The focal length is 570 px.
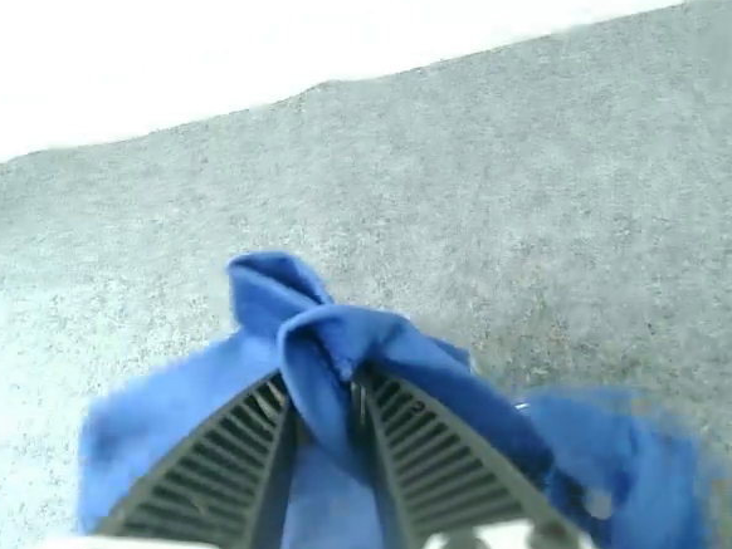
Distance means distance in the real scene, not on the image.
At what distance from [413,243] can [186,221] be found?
0.207 m

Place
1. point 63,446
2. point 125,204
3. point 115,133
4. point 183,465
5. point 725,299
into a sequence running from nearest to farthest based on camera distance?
1. point 183,465
2. point 725,299
3. point 63,446
4. point 125,204
5. point 115,133

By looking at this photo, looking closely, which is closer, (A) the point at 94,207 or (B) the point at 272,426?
(B) the point at 272,426

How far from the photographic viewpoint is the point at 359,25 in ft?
1.644

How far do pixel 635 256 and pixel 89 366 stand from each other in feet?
1.331

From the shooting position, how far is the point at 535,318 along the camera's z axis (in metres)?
0.371

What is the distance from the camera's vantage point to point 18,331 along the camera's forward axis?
1.578ft

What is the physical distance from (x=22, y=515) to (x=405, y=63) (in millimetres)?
475

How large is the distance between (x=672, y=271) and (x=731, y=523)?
150 millimetres

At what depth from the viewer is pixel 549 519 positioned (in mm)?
80

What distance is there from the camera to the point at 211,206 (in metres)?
0.500

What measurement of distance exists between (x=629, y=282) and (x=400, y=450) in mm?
314

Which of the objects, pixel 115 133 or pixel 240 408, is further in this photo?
pixel 115 133

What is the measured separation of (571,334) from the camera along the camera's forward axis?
35.9 cm

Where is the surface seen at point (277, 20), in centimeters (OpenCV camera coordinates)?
(-7.7, -22.0, 49.5)

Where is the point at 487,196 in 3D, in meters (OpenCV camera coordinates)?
(0.092, -0.059, 0.431)

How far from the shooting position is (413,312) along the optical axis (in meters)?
0.396

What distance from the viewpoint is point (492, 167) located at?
1.457 feet

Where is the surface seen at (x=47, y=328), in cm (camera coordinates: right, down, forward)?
(-26.4, 4.5, 47.4)

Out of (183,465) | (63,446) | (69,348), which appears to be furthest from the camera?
(69,348)

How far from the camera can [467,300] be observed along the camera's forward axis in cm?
39.0

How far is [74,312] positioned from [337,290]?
23.0 centimetres

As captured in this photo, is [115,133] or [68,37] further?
[115,133]
